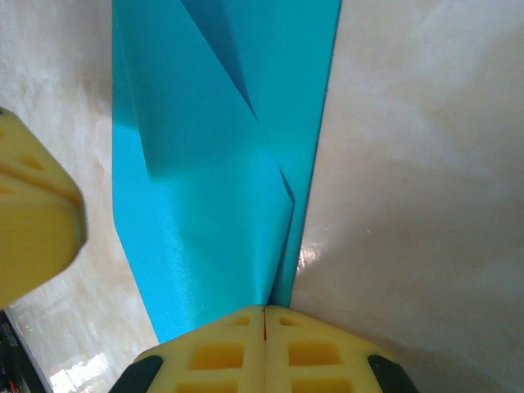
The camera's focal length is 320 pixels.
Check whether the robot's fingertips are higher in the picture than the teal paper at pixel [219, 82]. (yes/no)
No.
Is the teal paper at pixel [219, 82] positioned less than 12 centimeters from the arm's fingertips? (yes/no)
Yes.
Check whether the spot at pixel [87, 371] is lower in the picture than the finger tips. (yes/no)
Yes.
